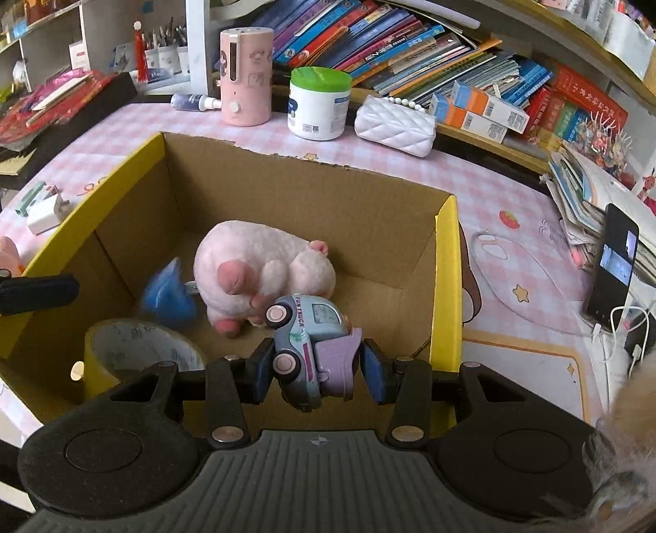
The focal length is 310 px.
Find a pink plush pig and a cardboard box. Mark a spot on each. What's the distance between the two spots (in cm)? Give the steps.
Pink plush pig: at (247, 263), depth: about 18.3 cm
Cardboard box: at (465, 96), depth: about 41.4 cm
Gap in the image plane: about 41.7 cm
Depth gap = 41.4 - 18.3 = 23.1 cm
Total distance = sqrt(gap in the image plane^2 + depth gap^2) = sqrt(41.7^2 + 23.1^2) = 47.7 cm
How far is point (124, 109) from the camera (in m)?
0.498
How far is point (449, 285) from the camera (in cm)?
15.0
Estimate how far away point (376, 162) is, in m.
0.416
